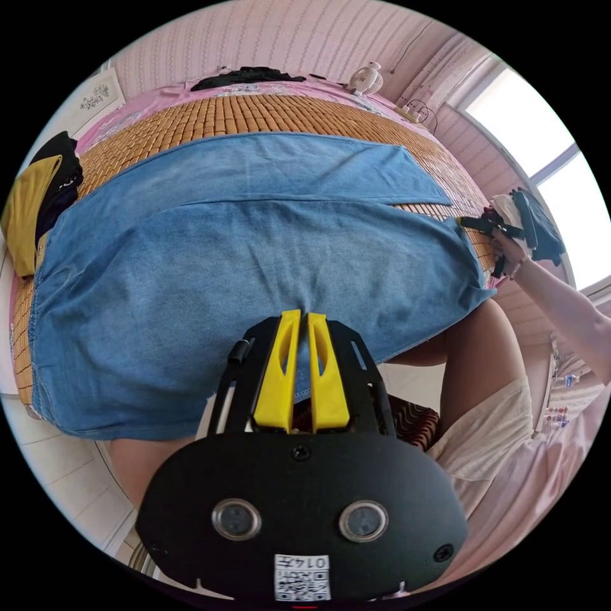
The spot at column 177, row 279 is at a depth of 17.5 cm.
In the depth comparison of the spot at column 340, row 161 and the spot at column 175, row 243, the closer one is the spot at column 175, row 243.
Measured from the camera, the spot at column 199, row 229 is 18.7 cm away.
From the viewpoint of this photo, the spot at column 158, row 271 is 16.3 cm away.
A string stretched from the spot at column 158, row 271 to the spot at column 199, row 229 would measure 7.2 cm.
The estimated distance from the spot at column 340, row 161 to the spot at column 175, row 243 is 37.4 cm.
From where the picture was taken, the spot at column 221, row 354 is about 17.7 cm away.
